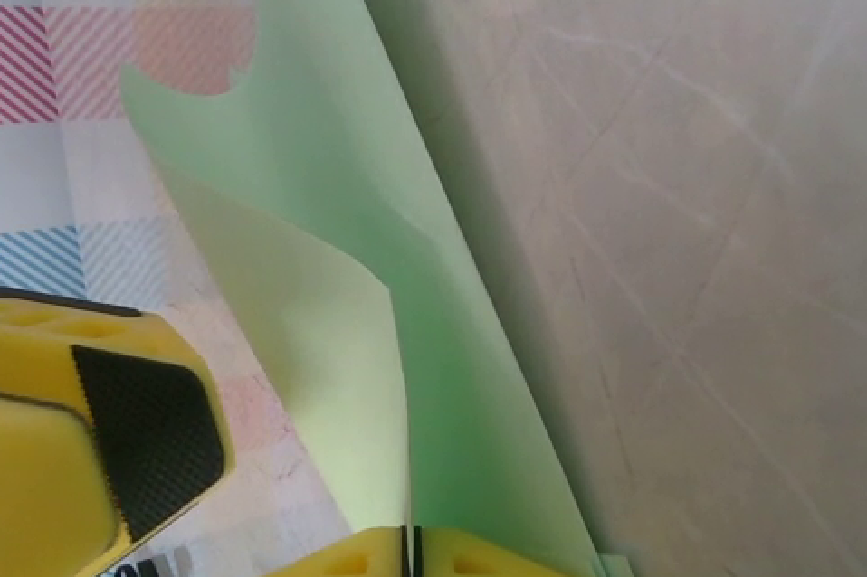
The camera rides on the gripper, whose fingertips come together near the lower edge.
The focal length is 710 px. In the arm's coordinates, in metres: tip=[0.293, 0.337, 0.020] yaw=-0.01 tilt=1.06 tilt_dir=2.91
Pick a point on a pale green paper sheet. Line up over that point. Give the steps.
Pale green paper sheet: pixel (312, 147)
Going straight down, the gripper lands at: (479, 542)
Gap right in the image ≈ -0.036 m
Gap up in the image ≈ 0.053 m
Image right, in the arm's axes = (cos(yaw), sin(yaw)) = (cos(-0.01), sin(-0.01)) = (1.000, -0.010)
Image up, in the arm's axes = (-sin(yaw), cos(yaw)) = (0.010, 1.000)
Move = gap right * image right + gap up * image up = -0.036 * (1.000, -0.010) + 0.053 * (0.010, 1.000) = (-0.035, 0.053) m
New position = tip + move = (0.293, 0.337) + (-0.035, 0.053) = (0.258, 0.390) m
Distance to move = sqrt((-0.035)^2 + 0.053^2) = 0.064 m
Already lined up (within 0.02 m)? 0.064 >= 0.02, so no
